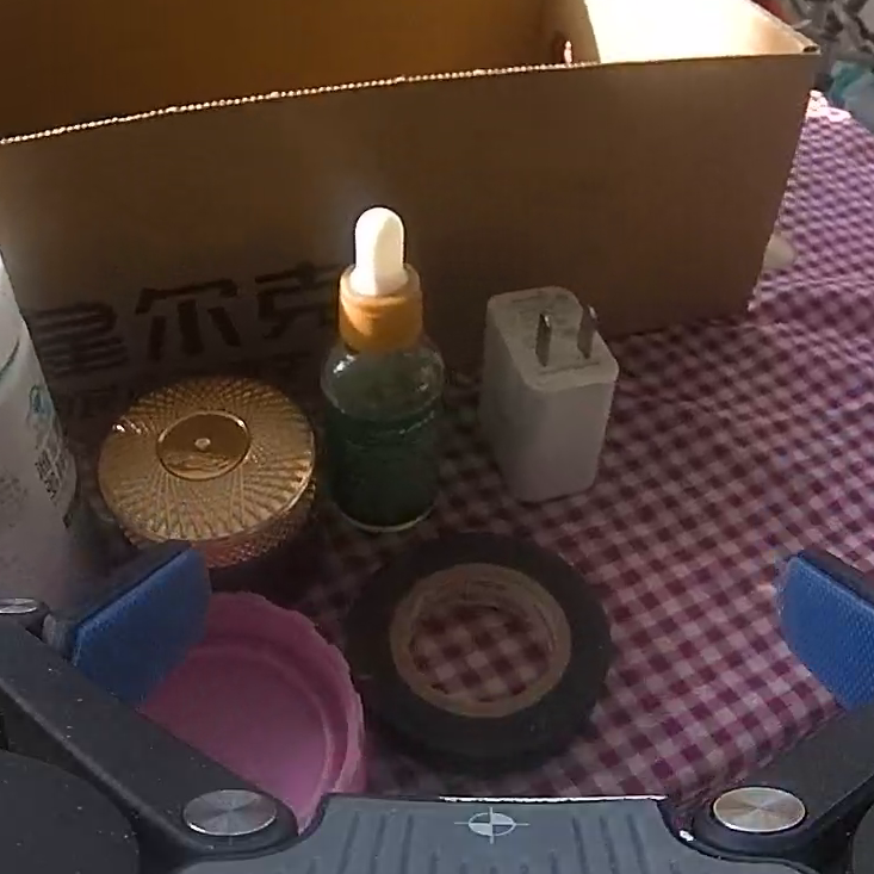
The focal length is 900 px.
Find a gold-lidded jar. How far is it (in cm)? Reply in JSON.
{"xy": [210, 464], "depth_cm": 20.1}
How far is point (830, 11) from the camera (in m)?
1.144
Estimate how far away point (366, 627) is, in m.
0.203
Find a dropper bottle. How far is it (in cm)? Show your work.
Position in the image: (383, 378)
Opposite edges: (323, 369), (444, 369)
Size in the image = 444 - 323 = 121 px
Real size ≈ 2.9 cm
Depth = focal length * real size / size in the image = 900 * 2.9 / 121 = 21.6 cm
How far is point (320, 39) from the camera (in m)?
0.395
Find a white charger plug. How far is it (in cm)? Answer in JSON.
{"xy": [549, 378], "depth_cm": 22.7}
